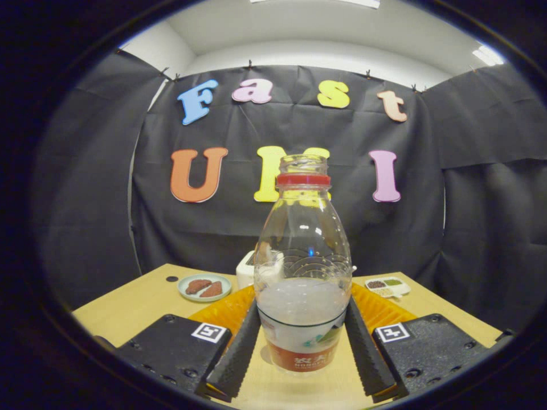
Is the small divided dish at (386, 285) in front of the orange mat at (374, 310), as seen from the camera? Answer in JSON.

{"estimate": false}

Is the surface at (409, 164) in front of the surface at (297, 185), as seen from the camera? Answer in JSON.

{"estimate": false}

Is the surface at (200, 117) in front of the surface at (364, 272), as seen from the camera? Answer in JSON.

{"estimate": false}

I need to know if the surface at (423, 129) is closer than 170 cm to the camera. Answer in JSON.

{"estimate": true}

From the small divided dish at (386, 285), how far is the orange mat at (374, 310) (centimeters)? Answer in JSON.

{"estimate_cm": 67.0}

